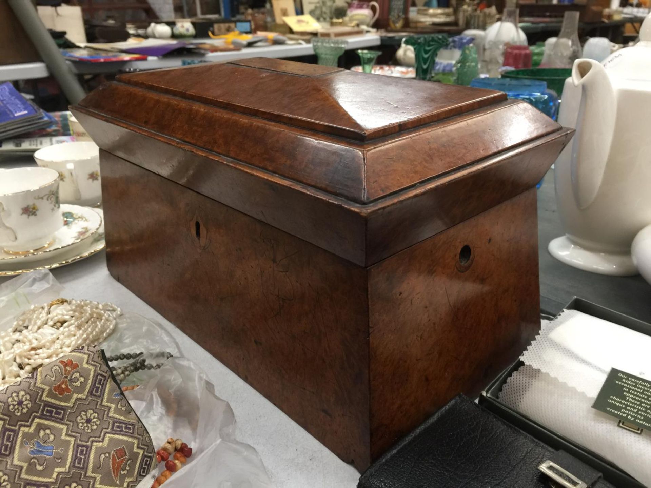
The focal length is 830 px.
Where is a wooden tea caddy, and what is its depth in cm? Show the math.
Location: (330, 234)
Edge pixels: (76, 116), (537, 311)
Size in the image = √((537 - 76)² + (311 - 116)²) = 501 px
Actual size ≈ 30.7 cm
Distance from the camera = focal length × actual size / size in the image = 830 × 30.7 / 501 = 50.9 cm
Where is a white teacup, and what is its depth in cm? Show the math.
Location: (75, 171)
Edge pixels: (55, 144), (98, 204)
Size in the image = √((98 - 55)² + (204 - 144)²) = 74 px
Actual size ≈ 6.4 cm
Distance from the camera = focal length × actual size / size in the image = 830 × 6.4 / 74 = 71.8 cm
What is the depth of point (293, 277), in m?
0.501
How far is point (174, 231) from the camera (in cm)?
56.5
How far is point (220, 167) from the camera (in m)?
0.500
